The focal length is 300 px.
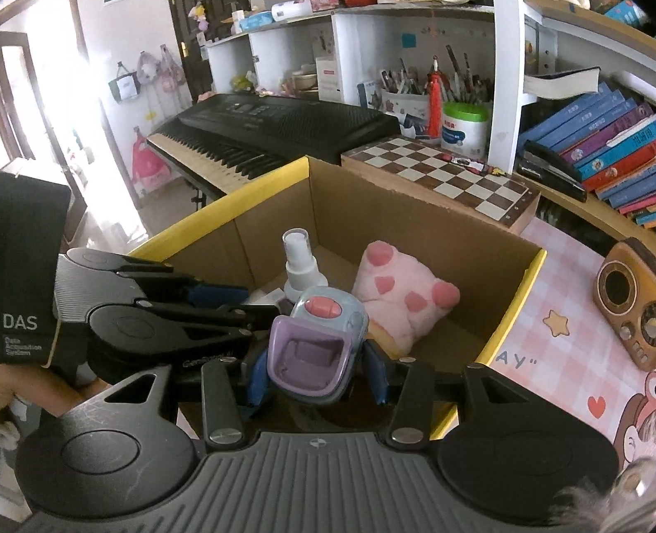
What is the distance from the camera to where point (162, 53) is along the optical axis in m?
1.66

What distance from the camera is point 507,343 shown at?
251 mm

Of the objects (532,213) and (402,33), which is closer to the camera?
(532,213)

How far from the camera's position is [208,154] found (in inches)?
25.50

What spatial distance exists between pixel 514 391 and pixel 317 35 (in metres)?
1.16

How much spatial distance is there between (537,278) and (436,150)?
268 millimetres

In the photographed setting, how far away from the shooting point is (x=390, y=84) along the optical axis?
2.097 feet

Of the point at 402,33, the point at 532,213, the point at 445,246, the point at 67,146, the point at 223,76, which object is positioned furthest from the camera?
the point at 67,146

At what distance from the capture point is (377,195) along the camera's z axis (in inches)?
10.23

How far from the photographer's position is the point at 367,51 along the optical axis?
0.63 m

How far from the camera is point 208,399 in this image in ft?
0.22

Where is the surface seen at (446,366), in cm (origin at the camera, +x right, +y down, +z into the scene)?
(10.1, 8.4, 24.1)

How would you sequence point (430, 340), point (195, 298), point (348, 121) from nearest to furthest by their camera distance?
point (195, 298) < point (430, 340) < point (348, 121)

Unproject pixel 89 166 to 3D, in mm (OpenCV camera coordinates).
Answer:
(-2414, -1042, 2348)

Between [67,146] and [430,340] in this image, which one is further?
[67,146]

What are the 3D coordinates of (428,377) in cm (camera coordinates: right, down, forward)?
(2.9, 3.1, 8.1)

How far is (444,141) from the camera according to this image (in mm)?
520

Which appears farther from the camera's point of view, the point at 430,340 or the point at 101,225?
the point at 101,225

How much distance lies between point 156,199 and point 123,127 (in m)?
0.69

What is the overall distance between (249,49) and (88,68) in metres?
1.49

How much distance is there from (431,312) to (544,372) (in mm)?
140

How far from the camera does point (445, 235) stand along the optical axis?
0.23m

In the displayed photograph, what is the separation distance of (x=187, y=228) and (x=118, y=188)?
265.0cm
